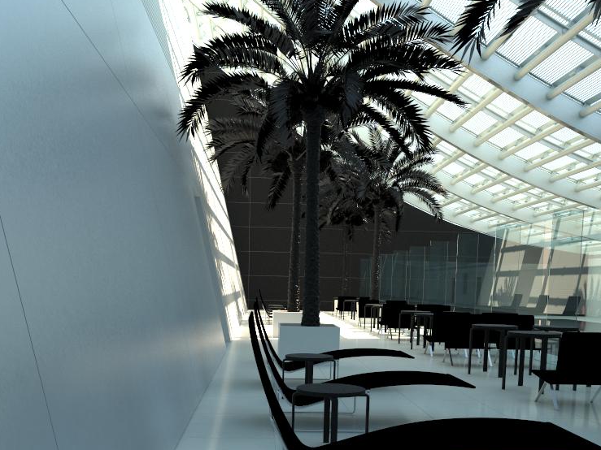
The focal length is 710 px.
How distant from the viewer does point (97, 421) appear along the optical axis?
3400 mm

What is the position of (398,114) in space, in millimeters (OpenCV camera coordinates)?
(1787, -1967, 13595)

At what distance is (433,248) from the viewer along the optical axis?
67.0 feet

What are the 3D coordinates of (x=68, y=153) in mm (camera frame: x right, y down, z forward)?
(-1339, -400, 4245)

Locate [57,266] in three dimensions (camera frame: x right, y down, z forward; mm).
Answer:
(-1162, 198, 3406)

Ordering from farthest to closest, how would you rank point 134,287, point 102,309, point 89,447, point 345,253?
point 345,253, point 134,287, point 102,309, point 89,447

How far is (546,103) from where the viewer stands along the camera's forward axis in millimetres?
18785

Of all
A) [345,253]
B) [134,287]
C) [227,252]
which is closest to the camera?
[134,287]

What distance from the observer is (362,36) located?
1139cm

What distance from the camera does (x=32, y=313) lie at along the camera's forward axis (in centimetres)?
286

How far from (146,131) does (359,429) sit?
429cm

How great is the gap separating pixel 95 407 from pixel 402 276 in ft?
75.8

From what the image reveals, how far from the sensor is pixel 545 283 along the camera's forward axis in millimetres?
13272

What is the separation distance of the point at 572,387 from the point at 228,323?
8623 mm

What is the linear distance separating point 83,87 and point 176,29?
57.5ft

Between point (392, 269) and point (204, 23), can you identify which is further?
point (204, 23)

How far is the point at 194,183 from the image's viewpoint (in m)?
15.3

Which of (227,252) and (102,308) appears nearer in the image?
(102,308)

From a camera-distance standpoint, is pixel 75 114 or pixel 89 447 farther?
pixel 75 114

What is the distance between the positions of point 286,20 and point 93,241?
9060mm

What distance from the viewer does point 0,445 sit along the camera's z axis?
2.20 meters

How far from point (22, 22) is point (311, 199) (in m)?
8.58

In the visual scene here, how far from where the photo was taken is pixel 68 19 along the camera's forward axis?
528 centimetres
